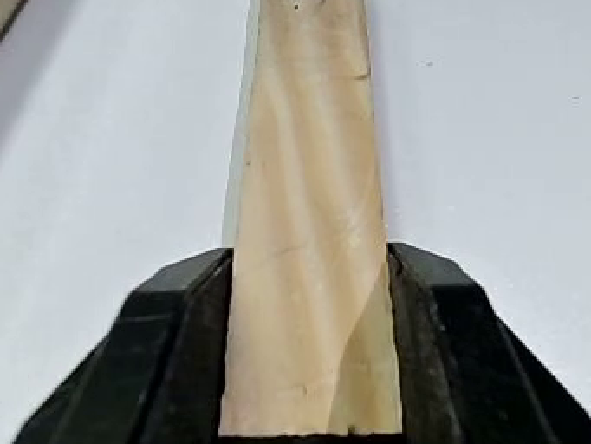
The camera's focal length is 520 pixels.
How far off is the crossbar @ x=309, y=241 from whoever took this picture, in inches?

Estimated at 4.0 inches.

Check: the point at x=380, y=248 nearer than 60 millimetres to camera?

No.

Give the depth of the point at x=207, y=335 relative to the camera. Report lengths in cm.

8.1 centimetres.

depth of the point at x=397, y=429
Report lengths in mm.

Somewhere near 81 millimetres.

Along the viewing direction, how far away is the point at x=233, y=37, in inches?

Estimated at 6.1 inches.

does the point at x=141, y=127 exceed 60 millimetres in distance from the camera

Yes.

